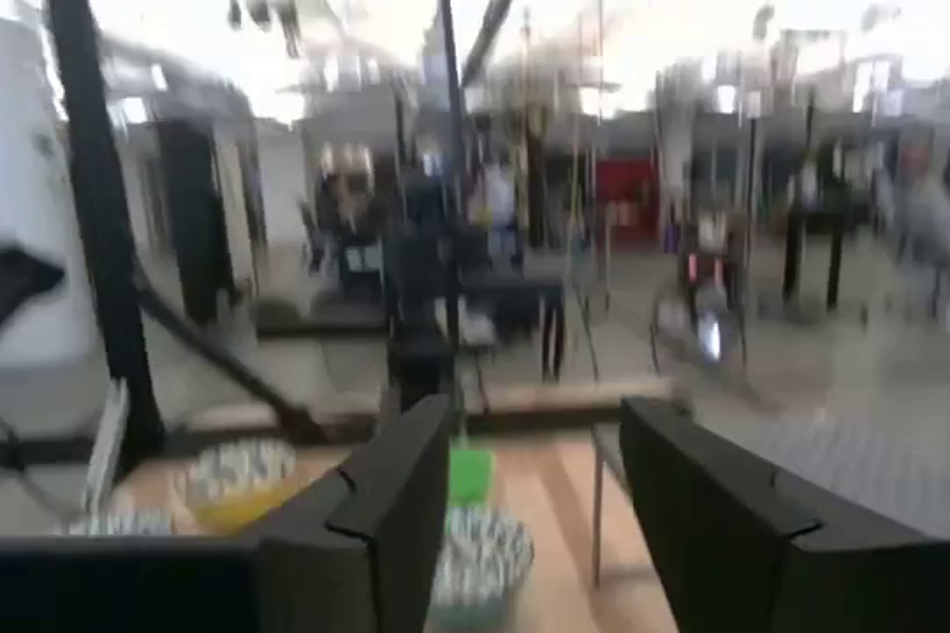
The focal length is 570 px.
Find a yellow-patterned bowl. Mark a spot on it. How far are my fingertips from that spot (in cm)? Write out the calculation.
Where the fingertips would meet: at (537, 418), depth ≈ 10.9 cm
Yellow-patterned bowl: at (238, 480), depth ≈ 59.7 cm
Forward = object depth - fingertip depth = 59.7 - 10.9 = 48.8 cm
Right of the fingertips ≈ -26.7 cm
Down from the fingertips ≈ 15.0 cm
Distance = sqrt(forward^2 + right^2 + down^2) = sqrt(48.8^2 + (-26.7)^2 + 15.0^2) = 57.6 cm
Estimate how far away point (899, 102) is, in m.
3.441
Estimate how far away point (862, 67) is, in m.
3.485
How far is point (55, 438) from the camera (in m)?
0.714
